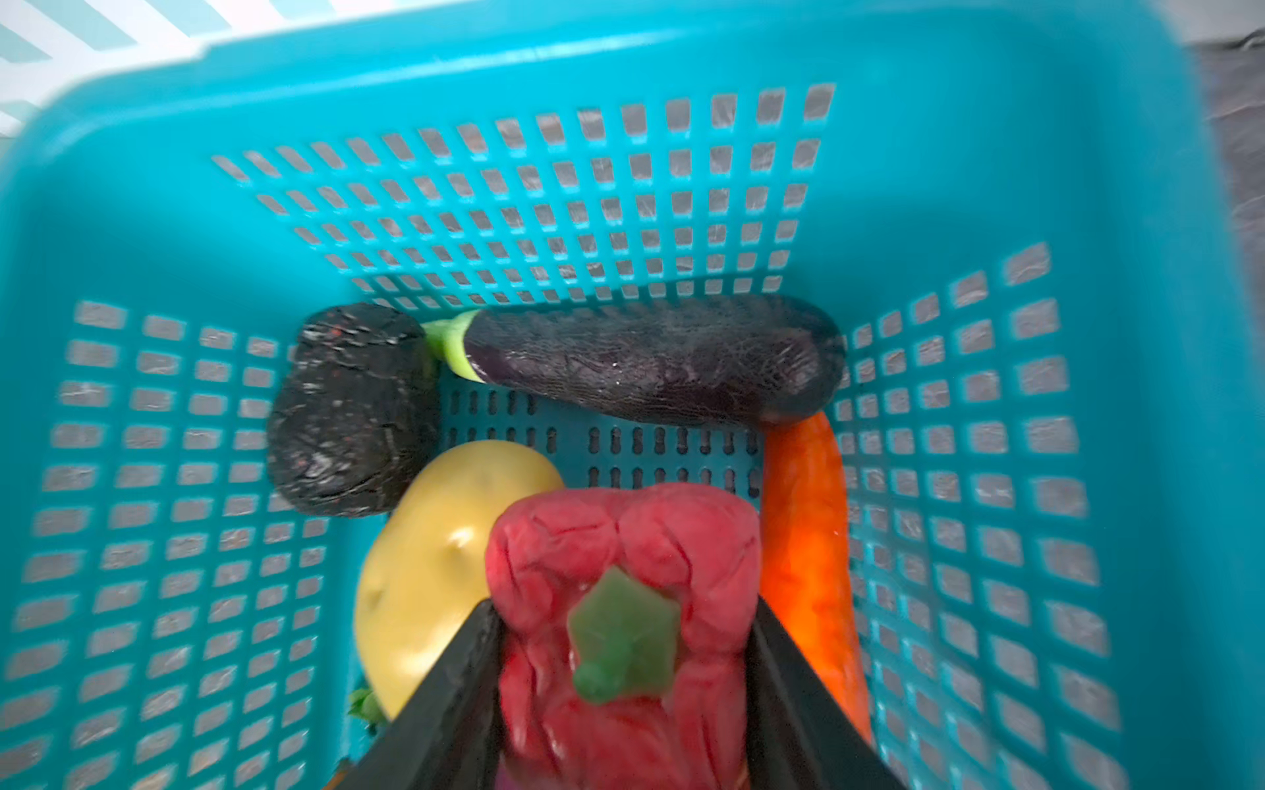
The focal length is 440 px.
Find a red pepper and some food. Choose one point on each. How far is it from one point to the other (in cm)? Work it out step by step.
Red pepper: pixel (678, 533), depth ≈ 8.3 cm
Food: pixel (423, 582), depth ≈ 13.3 cm
Gap across the image ≈ 7.6 cm
Depth gap = 13.3 - 8.3 = 5.0 cm
Straight-line distance = √(gap across the image² + depth gap²) = √(7.6² + 5.0²) = 9.1 cm
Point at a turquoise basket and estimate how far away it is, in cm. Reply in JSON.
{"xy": [937, 166], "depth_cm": 10.0}
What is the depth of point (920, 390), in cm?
11.7
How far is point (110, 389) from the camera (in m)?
0.13
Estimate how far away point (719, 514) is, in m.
0.09
